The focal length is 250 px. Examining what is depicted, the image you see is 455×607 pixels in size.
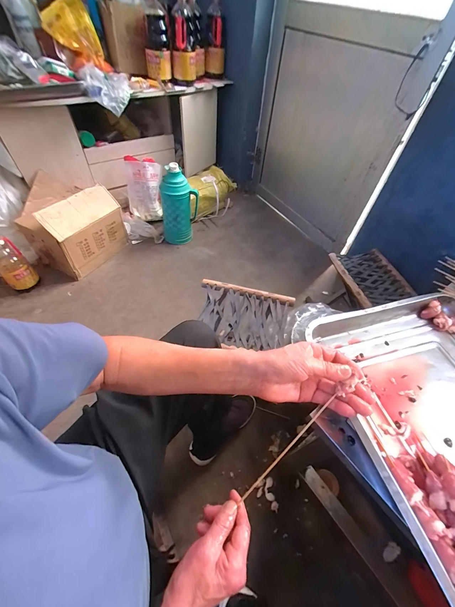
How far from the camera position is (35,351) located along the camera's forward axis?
0.234m

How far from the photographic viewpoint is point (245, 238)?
4.542 ft

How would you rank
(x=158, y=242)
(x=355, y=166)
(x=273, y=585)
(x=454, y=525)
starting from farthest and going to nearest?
(x=158, y=242)
(x=355, y=166)
(x=273, y=585)
(x=454, y=525)

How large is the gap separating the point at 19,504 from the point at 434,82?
4.278 ft

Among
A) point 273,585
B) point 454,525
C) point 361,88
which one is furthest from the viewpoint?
point 361,88

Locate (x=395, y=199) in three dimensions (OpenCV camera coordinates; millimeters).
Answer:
(646, -398, 973)

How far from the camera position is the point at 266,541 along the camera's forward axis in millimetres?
654

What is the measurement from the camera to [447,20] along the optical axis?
713mm

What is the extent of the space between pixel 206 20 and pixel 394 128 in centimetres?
97.8

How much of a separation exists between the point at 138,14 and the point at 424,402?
1640 mm

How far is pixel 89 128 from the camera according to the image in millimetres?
1216

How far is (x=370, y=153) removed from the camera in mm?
1025

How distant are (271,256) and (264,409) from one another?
2.537 feet

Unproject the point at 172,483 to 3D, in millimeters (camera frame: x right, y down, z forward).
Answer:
(-157, 509, 718)

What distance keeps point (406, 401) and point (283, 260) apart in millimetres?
996

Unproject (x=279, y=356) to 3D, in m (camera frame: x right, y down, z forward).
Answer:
(0.066, 0.067, 0.321)

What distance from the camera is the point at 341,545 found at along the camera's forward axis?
66.2cm

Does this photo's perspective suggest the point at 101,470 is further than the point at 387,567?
No

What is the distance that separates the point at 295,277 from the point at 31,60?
1290 millimetres

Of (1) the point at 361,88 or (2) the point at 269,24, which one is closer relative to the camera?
(1) the point at 361,88

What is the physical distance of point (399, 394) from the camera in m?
0.402

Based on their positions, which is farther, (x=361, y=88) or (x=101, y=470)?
(x=361, y=88)

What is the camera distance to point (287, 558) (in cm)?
63.8
